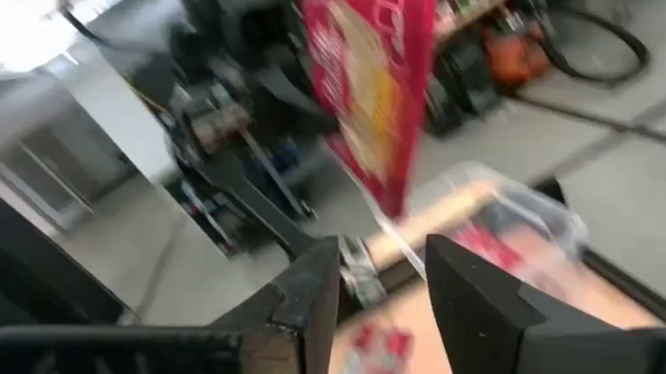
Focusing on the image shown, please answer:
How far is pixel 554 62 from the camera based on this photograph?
8.839ft

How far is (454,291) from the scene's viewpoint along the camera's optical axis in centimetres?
8.2

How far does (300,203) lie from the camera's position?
2.951m

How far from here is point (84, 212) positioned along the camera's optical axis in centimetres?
494.9

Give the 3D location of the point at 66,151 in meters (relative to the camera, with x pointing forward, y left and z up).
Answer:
(4.727, 3.336, 0.441)

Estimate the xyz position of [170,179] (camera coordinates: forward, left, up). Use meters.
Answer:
(2.581, 1.113, 0.051)

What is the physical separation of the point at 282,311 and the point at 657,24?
3.610 meters

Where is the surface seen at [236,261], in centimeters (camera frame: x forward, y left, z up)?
(295.4, 76.0, -58.4)

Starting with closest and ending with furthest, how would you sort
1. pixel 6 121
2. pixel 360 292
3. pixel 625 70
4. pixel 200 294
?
pixel 360 292, pixel 625 70, pixel 200 294, pixel 6 121

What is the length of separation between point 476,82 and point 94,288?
3.470m

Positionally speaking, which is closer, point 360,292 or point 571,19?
point 360,292

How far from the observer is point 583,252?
1.750 ft

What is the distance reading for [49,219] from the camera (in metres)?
4.644

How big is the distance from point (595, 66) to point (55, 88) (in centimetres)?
546.9

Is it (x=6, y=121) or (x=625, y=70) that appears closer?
(x=625, y=70)

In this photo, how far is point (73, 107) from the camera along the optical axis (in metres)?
4.574

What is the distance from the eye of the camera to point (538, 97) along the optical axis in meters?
2.620

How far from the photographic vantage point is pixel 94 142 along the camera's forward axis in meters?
4.777

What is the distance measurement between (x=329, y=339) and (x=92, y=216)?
6.088m

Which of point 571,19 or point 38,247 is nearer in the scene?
point 38,247

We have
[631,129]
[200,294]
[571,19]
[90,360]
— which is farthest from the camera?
[571,19]

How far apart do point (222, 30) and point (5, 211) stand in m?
3.335

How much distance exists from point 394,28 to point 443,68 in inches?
112.49
